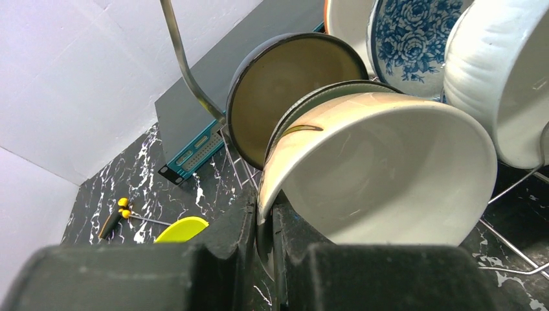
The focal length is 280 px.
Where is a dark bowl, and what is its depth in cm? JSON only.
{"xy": [291, 90], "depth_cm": 22.6}
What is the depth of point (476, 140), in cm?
12.4
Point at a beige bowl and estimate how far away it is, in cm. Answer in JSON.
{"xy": [389, 174], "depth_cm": 16.4}
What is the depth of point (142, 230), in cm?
44.5
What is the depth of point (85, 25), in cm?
57.9
